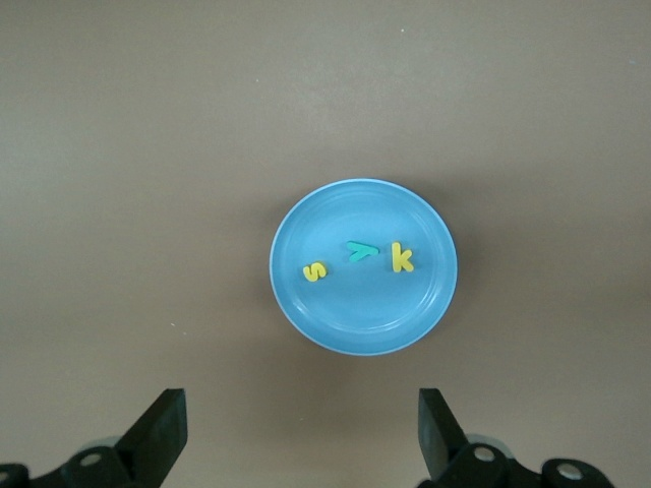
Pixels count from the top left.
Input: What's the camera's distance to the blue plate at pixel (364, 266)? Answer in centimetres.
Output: 43.2 centimetres.
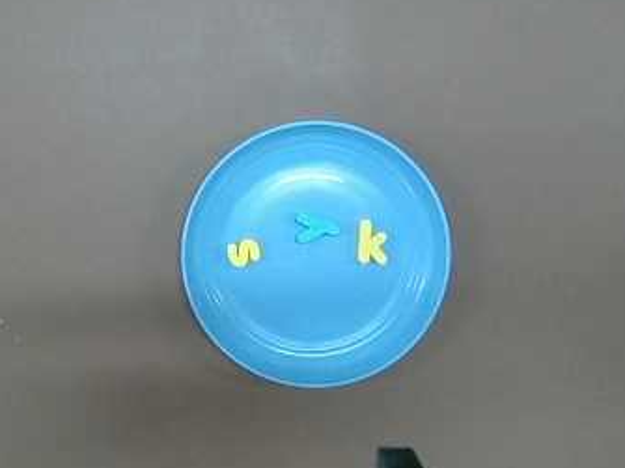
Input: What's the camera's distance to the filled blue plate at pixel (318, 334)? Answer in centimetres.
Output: 56.1 centimetres.
